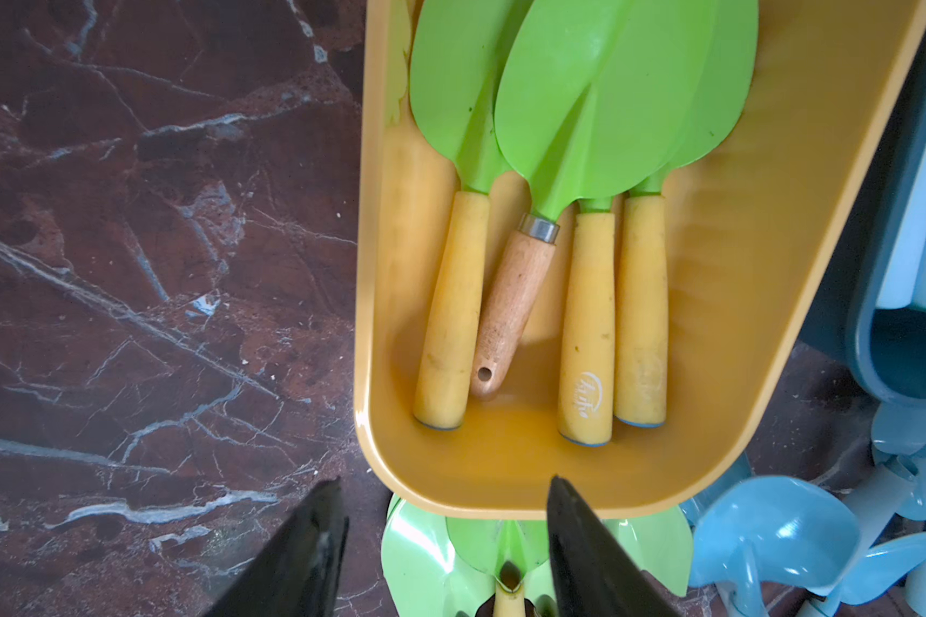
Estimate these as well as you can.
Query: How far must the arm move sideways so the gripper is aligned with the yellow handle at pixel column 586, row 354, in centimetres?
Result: 6.5 centimetres to the right
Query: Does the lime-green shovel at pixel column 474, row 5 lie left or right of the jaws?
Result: right
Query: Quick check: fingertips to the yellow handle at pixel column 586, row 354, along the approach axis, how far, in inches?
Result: 2.9 inches
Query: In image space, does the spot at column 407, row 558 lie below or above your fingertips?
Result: below
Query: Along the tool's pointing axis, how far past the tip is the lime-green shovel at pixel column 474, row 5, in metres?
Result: 0.107 metres
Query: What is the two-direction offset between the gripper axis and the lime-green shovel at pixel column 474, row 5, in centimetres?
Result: 1.2 centimetres to the right / 11.7 centimetres up
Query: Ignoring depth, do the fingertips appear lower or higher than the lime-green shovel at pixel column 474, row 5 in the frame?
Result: lower
